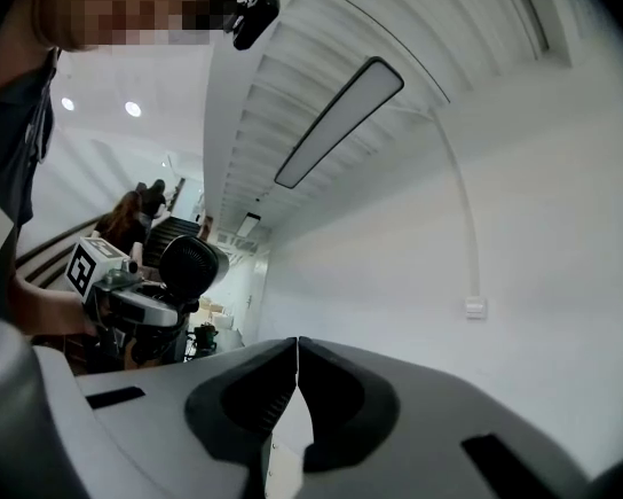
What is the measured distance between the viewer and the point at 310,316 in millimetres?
1628

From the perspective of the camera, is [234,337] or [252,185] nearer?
[252,185]

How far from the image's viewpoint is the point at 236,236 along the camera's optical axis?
13.208 feet

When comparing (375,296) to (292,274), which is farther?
(292,274)

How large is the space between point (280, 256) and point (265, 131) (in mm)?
1910

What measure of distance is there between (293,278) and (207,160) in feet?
5.438

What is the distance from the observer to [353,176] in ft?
5.188

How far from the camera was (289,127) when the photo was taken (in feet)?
4.089

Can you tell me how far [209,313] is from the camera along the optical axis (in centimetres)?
475.9

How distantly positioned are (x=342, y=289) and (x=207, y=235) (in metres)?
2.596

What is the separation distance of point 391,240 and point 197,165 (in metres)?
4.876

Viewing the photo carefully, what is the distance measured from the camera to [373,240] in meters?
1.194

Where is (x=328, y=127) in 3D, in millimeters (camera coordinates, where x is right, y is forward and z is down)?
(102, 868, -691)

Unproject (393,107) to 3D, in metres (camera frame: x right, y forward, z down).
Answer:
(0.566, 0.921, -0.953)

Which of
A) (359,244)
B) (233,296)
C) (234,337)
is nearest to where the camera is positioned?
(359,244)

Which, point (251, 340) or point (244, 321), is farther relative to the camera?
point (244, 321)

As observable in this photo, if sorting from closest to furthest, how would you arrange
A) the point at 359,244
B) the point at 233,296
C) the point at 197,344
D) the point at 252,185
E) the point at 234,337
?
the point at 359,244
the point at 252,185
the point at 197,344
the point at 234,337
the point at 233,296

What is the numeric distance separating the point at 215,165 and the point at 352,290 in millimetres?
1818

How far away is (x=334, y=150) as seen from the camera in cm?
143.3

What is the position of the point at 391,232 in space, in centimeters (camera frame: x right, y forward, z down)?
(51.9, 107.7, -11.2)

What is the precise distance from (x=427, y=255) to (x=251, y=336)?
11.136 feet

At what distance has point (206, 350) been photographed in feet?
8.667

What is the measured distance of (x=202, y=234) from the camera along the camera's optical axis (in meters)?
2.624
